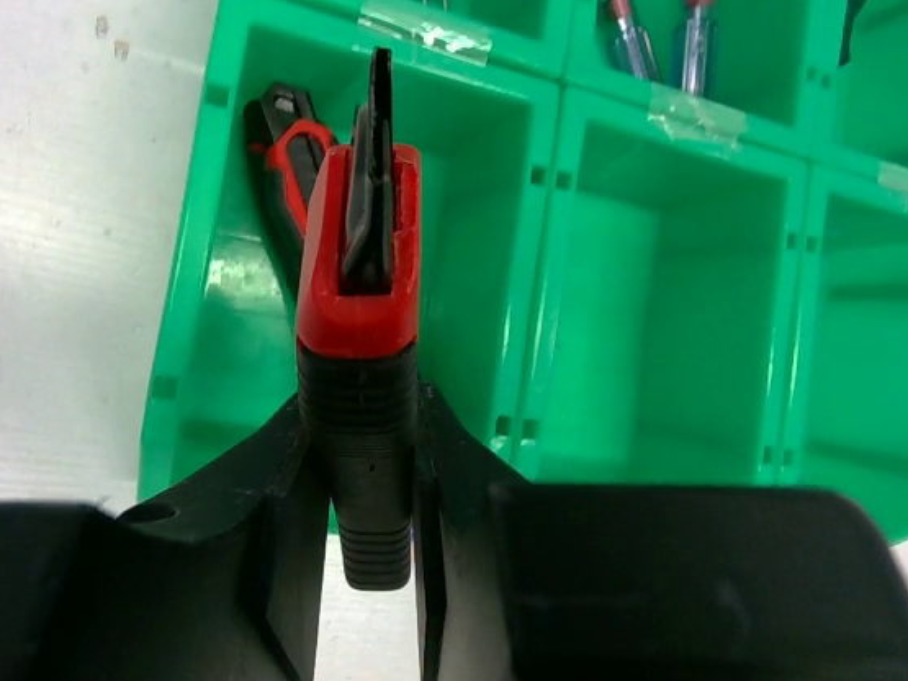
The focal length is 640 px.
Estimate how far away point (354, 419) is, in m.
0.10
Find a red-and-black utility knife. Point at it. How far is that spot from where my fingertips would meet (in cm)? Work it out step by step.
Where the fingertips would meet: pixel (370, 394), depth ≈ 14.9 cm
Red-and-black utility knife: pixel (357, 241), depth ≈ 8.6 cm
Forward = object depth − fingertip depth = 8.6 − 14.9 = -6.3 cm
Right of the fingertips ≈ 0.1 cm
Down from the fingertips ≈ -2.7 cm
Straight-line distance = √(forward² + right² + down²) = √((-6.3)² + 0.1² + (-2.7)²) = 6.9 cm
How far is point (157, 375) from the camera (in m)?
0.18
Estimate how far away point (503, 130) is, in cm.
23.8
